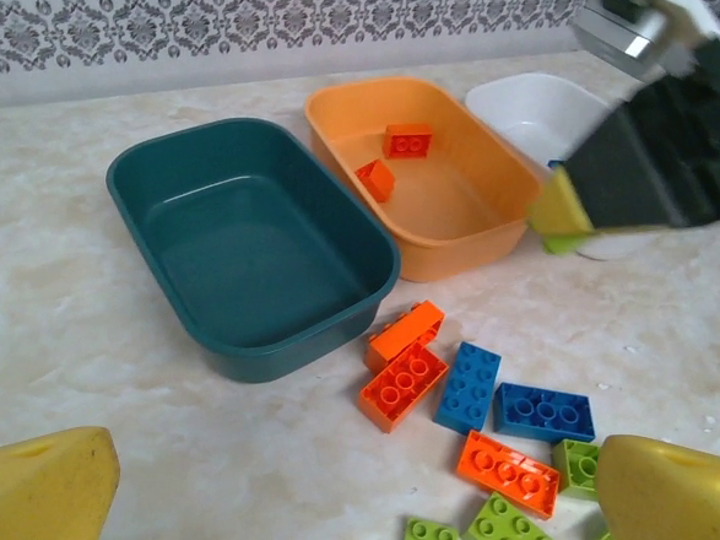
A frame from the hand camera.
orange tub pixel: (491, 232)
teal tub (x, y): (142, 183)
